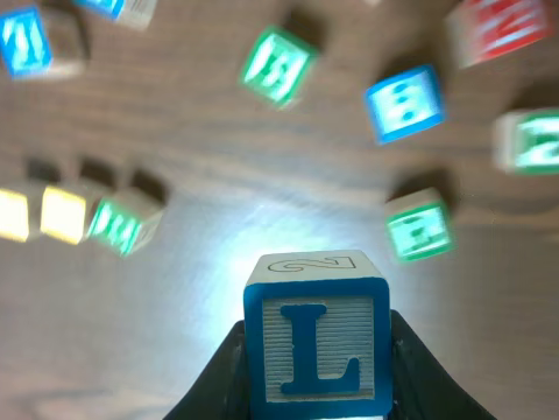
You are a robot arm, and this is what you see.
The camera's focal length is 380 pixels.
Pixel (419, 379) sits 6.1cm from the camera.
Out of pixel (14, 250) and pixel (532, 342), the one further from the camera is pixel (14, 250).
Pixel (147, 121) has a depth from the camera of 25.9cm.
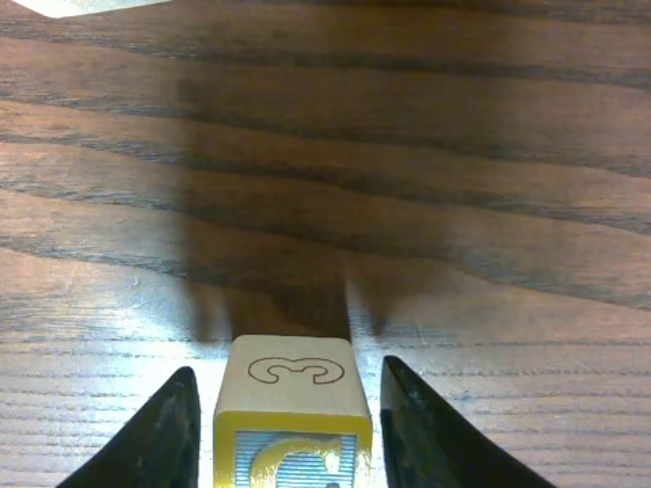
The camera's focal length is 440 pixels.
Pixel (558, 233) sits 10.7cm from the camera.
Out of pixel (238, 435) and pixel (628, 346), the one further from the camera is pixel (628, 346).
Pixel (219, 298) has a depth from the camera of 10.5cm.
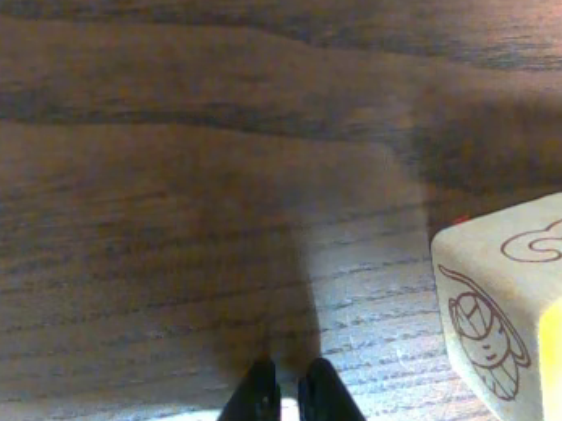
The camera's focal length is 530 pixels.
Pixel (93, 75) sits 7.7cm from the camera.
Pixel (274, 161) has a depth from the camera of 8.6cm.
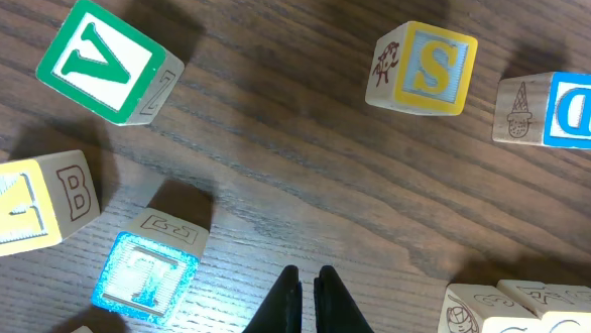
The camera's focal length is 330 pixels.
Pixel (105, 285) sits 11.7cm from the camera.
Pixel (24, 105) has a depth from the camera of 13.2cm.
